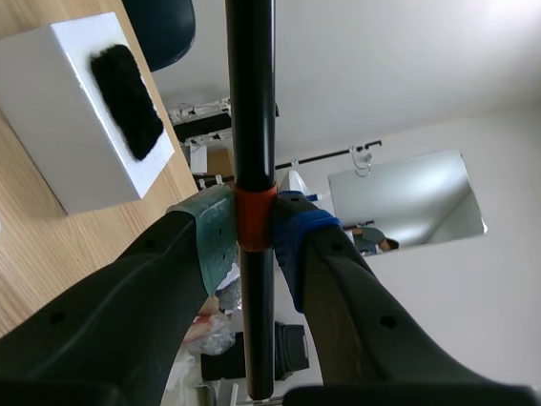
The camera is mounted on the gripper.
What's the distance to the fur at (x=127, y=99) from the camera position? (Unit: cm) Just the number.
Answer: 34.1
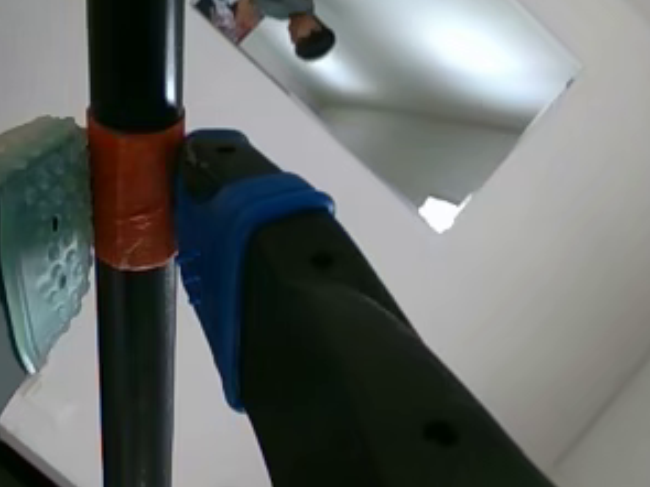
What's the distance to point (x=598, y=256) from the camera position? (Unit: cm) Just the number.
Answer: 252.3
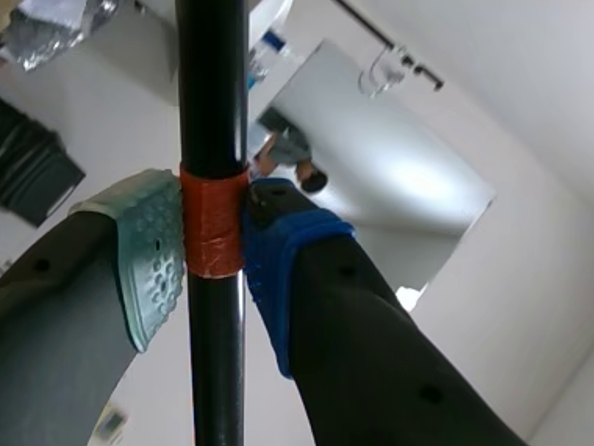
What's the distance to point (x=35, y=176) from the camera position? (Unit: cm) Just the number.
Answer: 188.8
